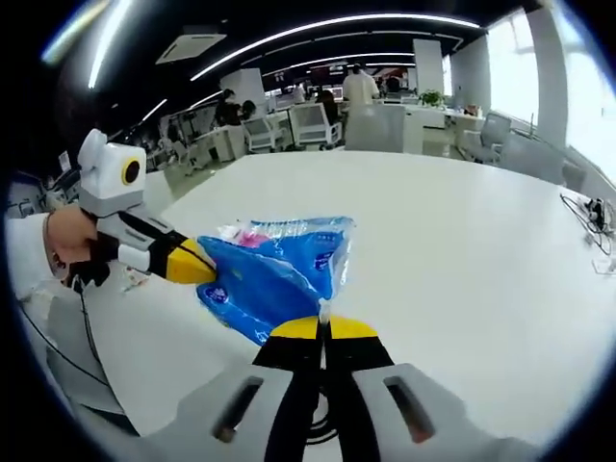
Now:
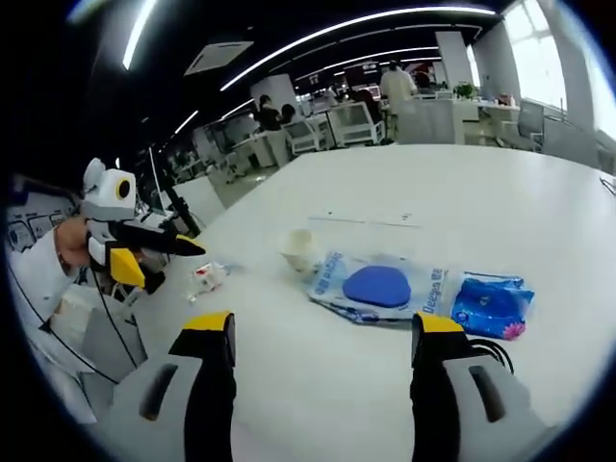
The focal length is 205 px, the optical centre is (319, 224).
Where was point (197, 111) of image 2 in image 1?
[166, 99]
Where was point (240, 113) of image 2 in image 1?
[208, 103]
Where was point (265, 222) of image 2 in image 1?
[188, 225]
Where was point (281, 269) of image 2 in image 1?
hidden
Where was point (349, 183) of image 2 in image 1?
[267, 190]
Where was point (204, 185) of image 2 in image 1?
[160, 178]
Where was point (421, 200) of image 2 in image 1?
[322, 212]
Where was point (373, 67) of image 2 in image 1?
[340, 69]
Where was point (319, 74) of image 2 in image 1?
[284, 72]
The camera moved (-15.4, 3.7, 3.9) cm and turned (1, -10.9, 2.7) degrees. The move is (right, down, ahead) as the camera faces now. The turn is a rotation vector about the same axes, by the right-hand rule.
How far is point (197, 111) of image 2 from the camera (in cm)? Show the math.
Same point in image 1: (166, 99)
Lens distortion: too large to triangulate
Estimated depth ≈ 413.4 cm
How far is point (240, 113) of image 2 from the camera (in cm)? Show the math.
Same point in image 1: (208, 103)
Lens distortion: too large to triangulate
Estimated depth ≈ 480.9 cm
